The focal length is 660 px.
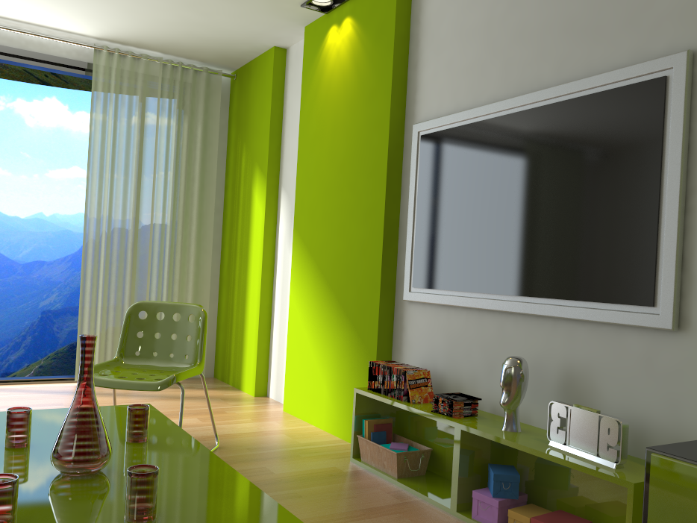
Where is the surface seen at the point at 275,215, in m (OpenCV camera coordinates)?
(-0.55, -0.34, 5.01)

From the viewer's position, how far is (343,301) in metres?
3.90

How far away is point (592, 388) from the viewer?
250cm

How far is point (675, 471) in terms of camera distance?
1.55 meters

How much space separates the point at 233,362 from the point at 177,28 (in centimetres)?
257

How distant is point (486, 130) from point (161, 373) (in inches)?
78.2

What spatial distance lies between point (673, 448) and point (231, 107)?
15.7 feet

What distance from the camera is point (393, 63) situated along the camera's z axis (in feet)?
11.8

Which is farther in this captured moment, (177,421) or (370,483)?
(177,421)

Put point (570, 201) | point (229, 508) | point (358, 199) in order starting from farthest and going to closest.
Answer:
1. point (358, 199)
2. point (570, 201)
3. point (229, 508)

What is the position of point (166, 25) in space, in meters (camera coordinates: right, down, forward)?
(-1.29, -1.66, 4.68)

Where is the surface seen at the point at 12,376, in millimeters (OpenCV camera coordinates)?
(-5311, 1816, 10420)

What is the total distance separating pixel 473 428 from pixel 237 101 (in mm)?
3841

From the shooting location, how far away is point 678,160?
2.22m

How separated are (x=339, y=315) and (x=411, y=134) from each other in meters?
1.14

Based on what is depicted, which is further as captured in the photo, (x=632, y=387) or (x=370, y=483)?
(x=370, y=483)

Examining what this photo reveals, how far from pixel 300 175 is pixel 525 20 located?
1980 millimetres

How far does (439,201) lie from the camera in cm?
330

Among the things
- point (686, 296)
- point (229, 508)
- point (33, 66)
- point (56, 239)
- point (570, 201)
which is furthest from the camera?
point (56, 239)

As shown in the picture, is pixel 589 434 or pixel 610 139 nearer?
pixel 589 434

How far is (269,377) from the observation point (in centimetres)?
498

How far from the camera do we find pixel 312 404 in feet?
13.7

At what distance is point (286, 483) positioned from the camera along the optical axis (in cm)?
299
